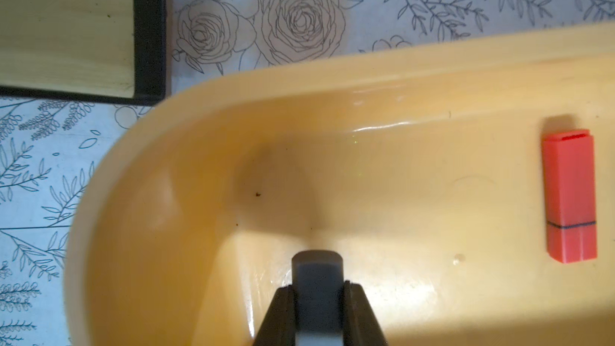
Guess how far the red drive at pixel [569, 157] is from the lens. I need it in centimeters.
10.5 cm.
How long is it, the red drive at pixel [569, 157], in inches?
2.1 in.
